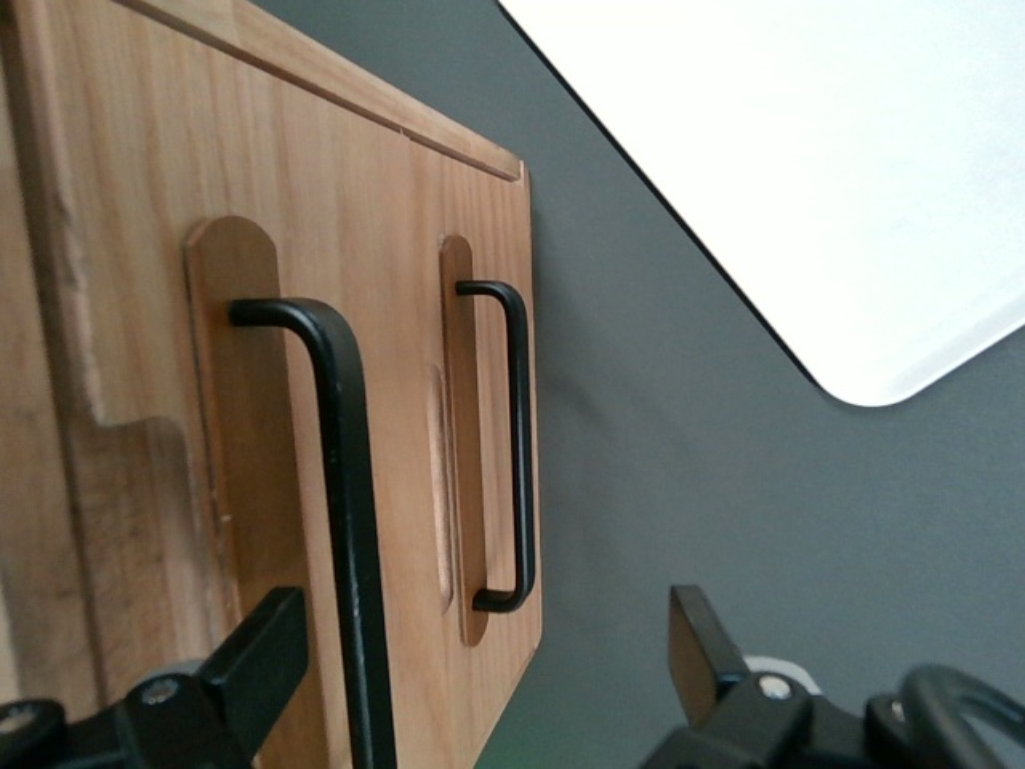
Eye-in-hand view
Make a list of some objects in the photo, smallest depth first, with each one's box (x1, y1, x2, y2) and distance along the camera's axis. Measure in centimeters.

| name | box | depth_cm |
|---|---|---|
| wooden cabinet | [0, 0, 541, 769] | 13.5 |
| white board | [500, 0, 1025, 405] | 34.2 |

